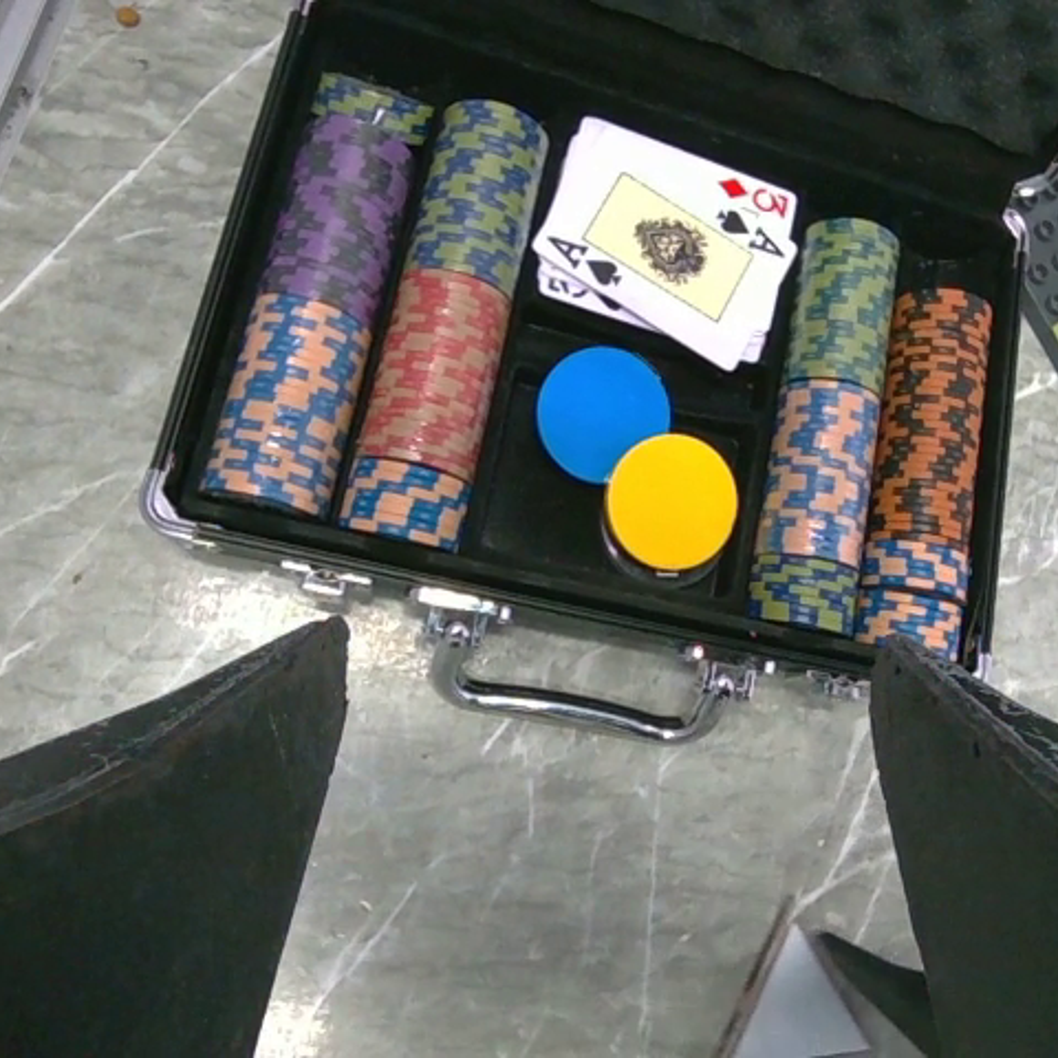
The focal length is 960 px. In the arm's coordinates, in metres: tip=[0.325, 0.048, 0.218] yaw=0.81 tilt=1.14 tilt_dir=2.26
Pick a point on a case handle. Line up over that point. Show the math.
Case handle: pixel (563, 702)
Going straight down, the gripper lands at: (478, 708)
Gap right in the picture ≈ 0.029 m
Gap up in the picture ≈ 0.003 m
Picture right, in the arm's axes = (cos(yaw), sin(yaw)) = (cos(0.81), sin(0.81)) = (0.689, 0.724)
Picture up, in the arm's axes = (-sin(yaw), cos(yaw)) = (-0.724, 0.689)
Move = gap right * picture right + gap up * picture up = 0.029 * (0.689, 0.724) + 0.003 * (-0.724, 0.689) = (0.018, 0.023) m
New position = tip + move = (0.325, 0.048) + (0.018, 0.023) = (0.343, 0.071) m
Distance to move = sqrt(0.018^2 + 0.023^2) = 0.029 m
Already lined up (within 0.02 m)? 0.029 >= 0.02, so no
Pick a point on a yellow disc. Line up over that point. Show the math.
Yellow disc: pixel (673, 499)
Going straight down, the gripper lands at: (478, 708)
Gap right in the picture ≈ 0.065 m
Gap up in the picture ≈ 0.077 m
Picture right, in the arm's axes = (cos(yaw), sin(yaw)) = (cos(0.81), sin(0.81)) = (0.689, 0.724)
Picture up, in the arm's axes = (-sin(yaw), cos(yaw)) = (-0.724, 0.689)
Move = gap right * picture right + gap up * picture up = 0.065 * (0.689, 0.724) + 0.077 * (-0.724, 0.689) = (-0.011, 0.100) m
New position = tip + move = (0.325, 0.048) + (-0.011, 0.100) = (0.314, 0.148) m
Distance to move = sqrt((-0.011)^2 + 0.100^2) = 0.101 m
Already lined up (within 0.02 m)? 0.101 >= 0.02, so no
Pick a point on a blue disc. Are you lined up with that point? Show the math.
Blue disc: pixel (602, 411)
Going straight down, the gripper lands at: (478, 708)
Gap right in the picture ≈ 0.037 m
Gap up in the picture ≈ 0.107 m
Picture right, in the arm's axes = (cos(yaw), sin(yaw)) = (cos(0.81), sin(0.81)) = (0.689, 0.724)
Picture up, in the arm's axes = (-sin(yaw), cos(yaw)) = (-0.724, 0.689)
Move = gap right * picture right + gap up * picture up = 0.037 * (0.689, 0.724) + 0.107 * (-0.724, 0.689) = (-0.052, 0.101) m
New position = tip + move = (0.325, 0.048) + (-0.052, 0.101) = (0.273, 0.149) m
Distance to move = sqrt((-0.052)^2 + 0.101^2) = 0.114 m
Lined up (within 0.02 m)? 0.114 >= 0.02, so no
